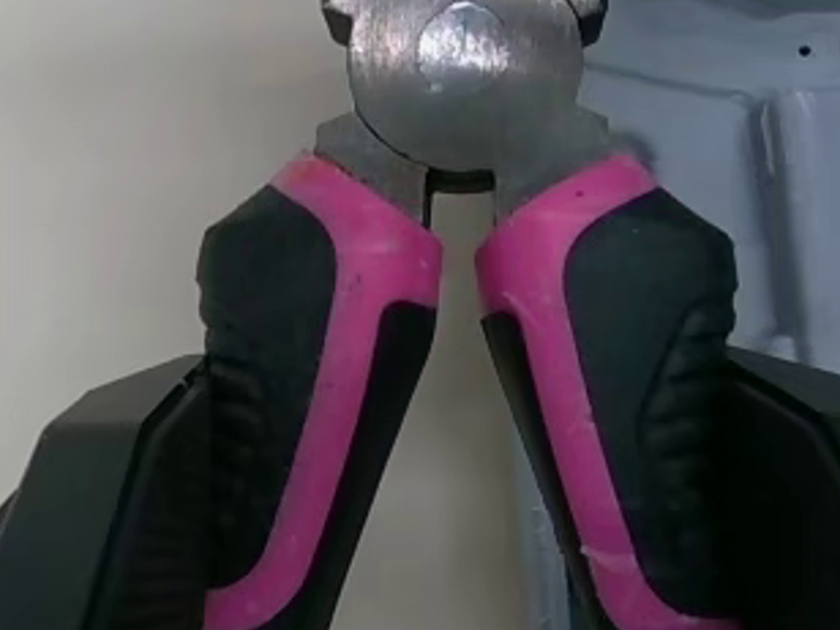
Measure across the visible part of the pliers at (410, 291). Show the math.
Physical size: about 4.6 cm
Opposite edges: (203, 291), (732, 291)
Apparent size = 732 - 203 = 529 px
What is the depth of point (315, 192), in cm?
9.9
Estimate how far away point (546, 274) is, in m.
0.093
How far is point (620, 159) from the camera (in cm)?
10.1
